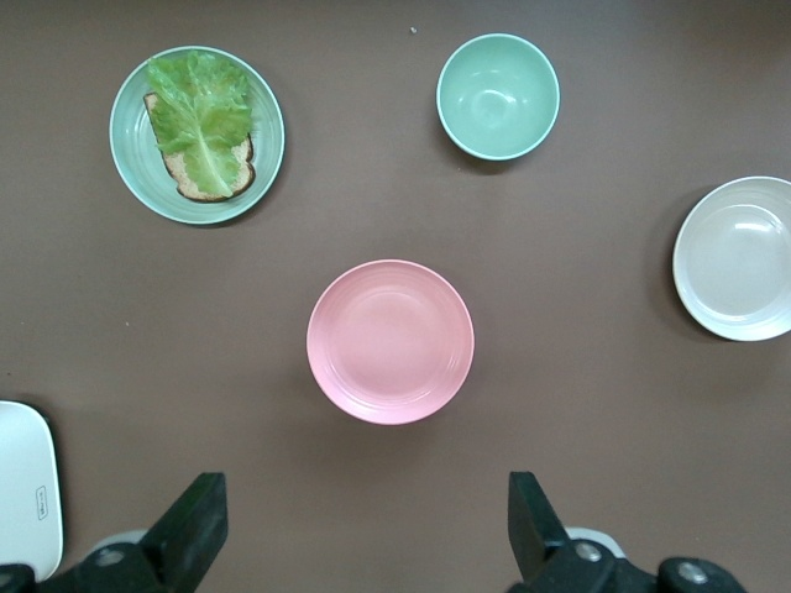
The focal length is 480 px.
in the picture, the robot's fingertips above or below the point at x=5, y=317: below
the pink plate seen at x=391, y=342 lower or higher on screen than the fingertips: higher
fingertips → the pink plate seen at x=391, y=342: 427mm
